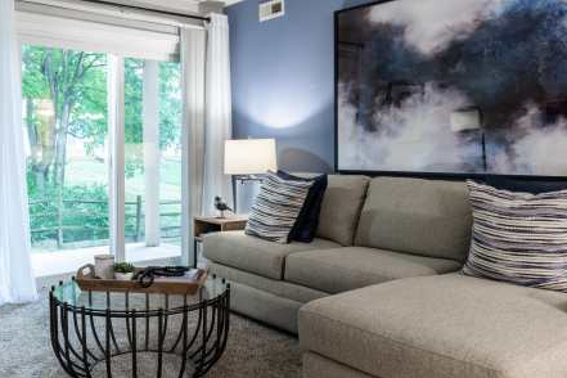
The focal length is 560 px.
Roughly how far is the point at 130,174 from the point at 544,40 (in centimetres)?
319

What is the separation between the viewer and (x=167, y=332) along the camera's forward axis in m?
3.27

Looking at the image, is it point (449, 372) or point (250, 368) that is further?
point (250, 368)

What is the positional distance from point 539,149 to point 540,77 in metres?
0.39

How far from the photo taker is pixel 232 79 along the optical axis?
512 centimetres

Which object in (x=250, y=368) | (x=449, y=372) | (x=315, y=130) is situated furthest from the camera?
(x=315, y=130)

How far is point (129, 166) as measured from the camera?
468cm

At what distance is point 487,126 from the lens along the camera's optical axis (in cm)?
344

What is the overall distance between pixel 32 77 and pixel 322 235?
8.14ft

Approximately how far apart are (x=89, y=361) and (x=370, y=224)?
1846 mm

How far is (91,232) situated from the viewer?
14.9 feet

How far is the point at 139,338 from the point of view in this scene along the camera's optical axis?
3.09 meters

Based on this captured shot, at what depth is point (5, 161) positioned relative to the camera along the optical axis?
367 cm

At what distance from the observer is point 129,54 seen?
4569 mm

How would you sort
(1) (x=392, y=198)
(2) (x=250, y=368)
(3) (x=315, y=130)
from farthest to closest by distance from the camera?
(3) (x=315, y=130) → (1) (x=392, y=198) → (2) (x=250, y=368)

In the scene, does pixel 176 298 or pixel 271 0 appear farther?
pixel 271 0

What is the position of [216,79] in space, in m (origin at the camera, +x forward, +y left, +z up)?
(5.00, 0.63, 1.01)

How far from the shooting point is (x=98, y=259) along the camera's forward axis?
269cm

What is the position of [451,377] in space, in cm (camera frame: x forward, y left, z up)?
(177, -49, -56)

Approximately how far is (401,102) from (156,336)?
2170 millimetres

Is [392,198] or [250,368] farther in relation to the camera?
[392,198]

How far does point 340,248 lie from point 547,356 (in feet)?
5.62

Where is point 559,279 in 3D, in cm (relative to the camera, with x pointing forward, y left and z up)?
(255, -114, -37)
